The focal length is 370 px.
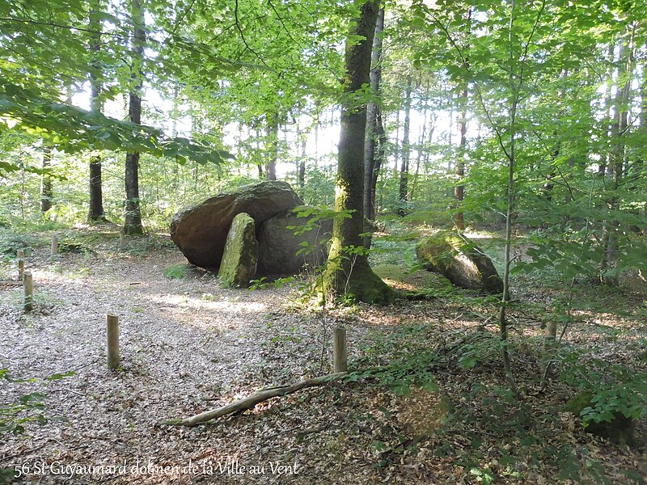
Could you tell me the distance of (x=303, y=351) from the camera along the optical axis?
204 inches

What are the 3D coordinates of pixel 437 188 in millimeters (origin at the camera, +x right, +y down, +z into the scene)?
(3669, -1724, 11719)

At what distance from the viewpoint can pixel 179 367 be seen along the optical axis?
5.09 metres

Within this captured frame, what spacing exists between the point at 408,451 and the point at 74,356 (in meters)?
4.87

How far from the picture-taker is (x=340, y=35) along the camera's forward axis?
21.0ft

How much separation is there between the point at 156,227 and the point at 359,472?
14.5m

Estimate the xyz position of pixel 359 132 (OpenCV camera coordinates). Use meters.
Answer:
(0.67, -2.06, 6.83)

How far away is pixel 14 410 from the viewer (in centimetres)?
253

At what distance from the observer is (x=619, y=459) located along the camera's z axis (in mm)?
2852

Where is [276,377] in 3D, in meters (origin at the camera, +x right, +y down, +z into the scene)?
(-0.59, 1.68, 4.57)

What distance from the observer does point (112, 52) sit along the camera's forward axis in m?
3.83

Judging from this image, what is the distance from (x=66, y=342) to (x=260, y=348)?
3.11 m

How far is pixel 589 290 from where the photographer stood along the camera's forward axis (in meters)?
7.38

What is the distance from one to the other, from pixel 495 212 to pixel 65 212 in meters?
18.5

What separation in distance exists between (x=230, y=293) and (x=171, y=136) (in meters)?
5.90

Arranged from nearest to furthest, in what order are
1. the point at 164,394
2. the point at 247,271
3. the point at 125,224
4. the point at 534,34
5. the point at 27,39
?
the point at 27,39, the point at 534,34, the point at 164,394, the point at 247,271, the point at 125,224

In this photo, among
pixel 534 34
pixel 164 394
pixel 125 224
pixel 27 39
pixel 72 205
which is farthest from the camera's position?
pixel 72 205

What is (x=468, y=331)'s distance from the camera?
17.5ft

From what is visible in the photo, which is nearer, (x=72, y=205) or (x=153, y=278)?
(x=153, y=278)

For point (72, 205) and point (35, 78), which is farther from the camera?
point (72, 205)

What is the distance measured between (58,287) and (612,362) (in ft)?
34.0

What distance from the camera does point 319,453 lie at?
3223 mm

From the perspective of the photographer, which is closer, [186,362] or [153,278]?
[186,362]
